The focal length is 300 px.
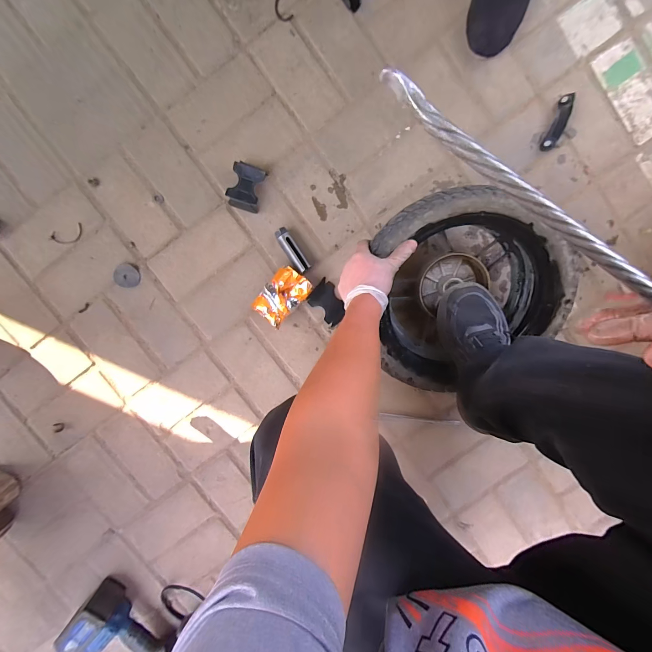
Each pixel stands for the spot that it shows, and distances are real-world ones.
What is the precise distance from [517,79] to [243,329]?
2.301 feet

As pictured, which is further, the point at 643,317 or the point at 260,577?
the point at 643,317

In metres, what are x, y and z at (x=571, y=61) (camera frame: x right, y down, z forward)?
(0.449, -0.484, 0.546)

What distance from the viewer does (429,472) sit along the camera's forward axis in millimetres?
620

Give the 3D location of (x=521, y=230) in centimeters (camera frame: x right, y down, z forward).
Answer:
(29.7, -14.6, 45.3)

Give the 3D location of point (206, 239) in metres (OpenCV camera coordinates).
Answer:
(-0.234, -0.169, 0.583)

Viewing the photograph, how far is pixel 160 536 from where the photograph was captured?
64.7 centimetres

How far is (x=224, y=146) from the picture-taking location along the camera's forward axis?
567 millimetres

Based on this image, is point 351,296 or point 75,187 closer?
point 351,296

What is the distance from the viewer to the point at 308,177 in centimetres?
57.7

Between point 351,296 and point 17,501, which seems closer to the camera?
point 351,296

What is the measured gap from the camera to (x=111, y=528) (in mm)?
638

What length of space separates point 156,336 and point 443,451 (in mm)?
629

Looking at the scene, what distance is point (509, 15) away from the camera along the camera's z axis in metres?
0.505

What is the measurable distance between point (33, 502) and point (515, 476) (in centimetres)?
103.9

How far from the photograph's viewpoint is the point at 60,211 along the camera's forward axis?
575 mm

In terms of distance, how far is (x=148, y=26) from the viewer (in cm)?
54.8

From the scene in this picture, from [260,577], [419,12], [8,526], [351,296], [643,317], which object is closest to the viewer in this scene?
[260,577]

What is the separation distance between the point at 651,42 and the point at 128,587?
150.5cm

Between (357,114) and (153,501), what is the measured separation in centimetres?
88.4

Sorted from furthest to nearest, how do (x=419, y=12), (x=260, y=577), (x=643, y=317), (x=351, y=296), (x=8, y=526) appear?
(x=8, y=526) → (x=419, y=12) → (x=351, y=296) → (x=643, y=317) → (x=260, y=577)

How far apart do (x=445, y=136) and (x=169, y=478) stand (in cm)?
74.5

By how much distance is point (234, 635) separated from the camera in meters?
0.149
